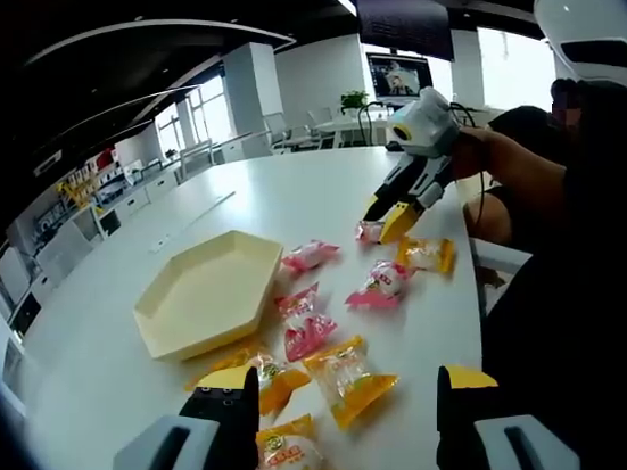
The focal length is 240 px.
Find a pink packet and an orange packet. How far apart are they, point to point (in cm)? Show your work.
Pink packet: at (384, 287), depth ~ 21.5 cm
Orange packet: at (427, 254), depth ~ 24.8 cm
Gap across the image ~ 6.0 cm
Depth gap = 24.8 - 21.5 = 3.3 cm
Distance = sqrt(gap across the image**2 + depth gap**2) = sqrt(6.0**2 + 3.3**2) = 6.8 cm
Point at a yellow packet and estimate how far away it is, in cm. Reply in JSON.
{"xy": [348, 385], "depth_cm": 14.2}
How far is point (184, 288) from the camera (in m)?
0.27
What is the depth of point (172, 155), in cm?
390.8
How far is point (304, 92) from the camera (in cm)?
377.6
